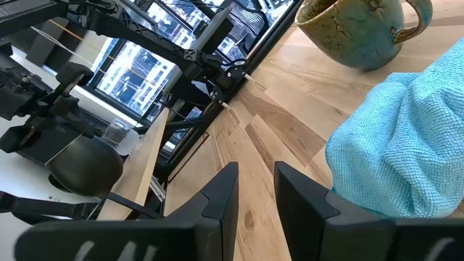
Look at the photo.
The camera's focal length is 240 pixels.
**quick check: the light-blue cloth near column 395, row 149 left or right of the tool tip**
Right

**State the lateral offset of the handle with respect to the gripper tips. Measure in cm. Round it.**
Right by 17 centimetres

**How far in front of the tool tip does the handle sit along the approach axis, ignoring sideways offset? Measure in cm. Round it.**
18 centimetres

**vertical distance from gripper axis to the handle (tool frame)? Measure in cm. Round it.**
Up by 6 centimetres

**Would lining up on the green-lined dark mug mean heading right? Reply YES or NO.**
YES

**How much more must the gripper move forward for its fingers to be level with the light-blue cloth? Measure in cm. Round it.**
5 centimetres

